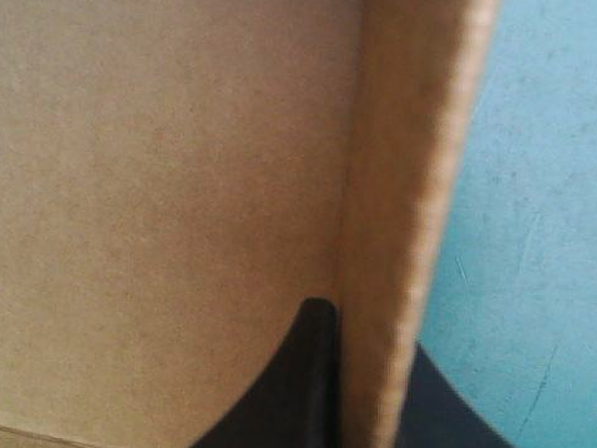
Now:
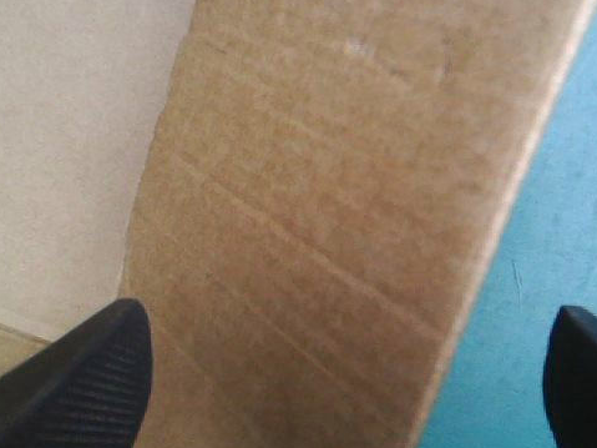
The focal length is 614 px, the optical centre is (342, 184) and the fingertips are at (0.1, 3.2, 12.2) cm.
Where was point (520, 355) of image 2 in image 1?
[474, 337]
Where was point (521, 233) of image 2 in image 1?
[459, 234]
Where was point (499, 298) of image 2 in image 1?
[449, 291]
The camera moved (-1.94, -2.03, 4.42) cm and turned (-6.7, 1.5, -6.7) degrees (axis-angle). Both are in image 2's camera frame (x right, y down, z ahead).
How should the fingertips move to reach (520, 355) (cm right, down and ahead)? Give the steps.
In image 1: (474, 337)
Lens distortion: small
With the camera's turn undone = (474, 337) rotated by (6.7, -1.5, 6.7) degrees = (440, 275)
Shift in x = 440 - 520 = -80 px
Pixels from centre = 440 - 342 = 98 px
Depth = (focal length × move right - pixels from centre × move ahead) / shift = (614 × (-1.94) - 98 × 4.42) / (-80) = (-1191.16 - 433.16) / (-80) = -1624.32 / (-80) = 20.3 cm
Right of the camera = (x - centre x) × depth / focal length = (520 - 342) × 20.3 / 614 = 5.9 cm
Down from the camera = (y - centre y) × depth / focal length = (355 - 184) × 20.3 / 614 = 5.7 cm
From the fingertips = (right, down, depth) - fingertips = (5.9, 5.7, 20.3) - (0.1, 3.2, 12.2) = (5.8, 2.5, 8.1) cm
Between the fingers? no
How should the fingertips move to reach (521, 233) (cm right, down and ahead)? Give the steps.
In image 1: (459, 234)
Lens distortion: small
With the camera's turn undone = (459, 234) rotated by (6.7, -1.5, 6.7) degrees = (440, 174)
Shift in x = 440 - 521 = -81 px
Pixels from centre = 440 - 342 = 98 px
Depth = (focal length × move right - pixels from centre × move ahead) / shift = (614 × (-1.94) - 98 × 4.42) / (-81) = (-1191.16 - 433.16) / (-81) = -1624.32 / (-81) = 20.1 cm
Right of the camera = (x - centre x) × depth / focal length = (521 - 342) × 20.1 / 614 = 5.9 cm
Down from the camera = (y - centre y) × depth / focal length = (233 - 184) × 20.1 / 614 = 1.6 cm
From the fingertips = (right, down, depth) - fingertips = (5.9, 1.6, 20.1) - (0.1, 3.2, 12.2) = (5.8, -1.6, 7.9) cm
Between the fingers? no
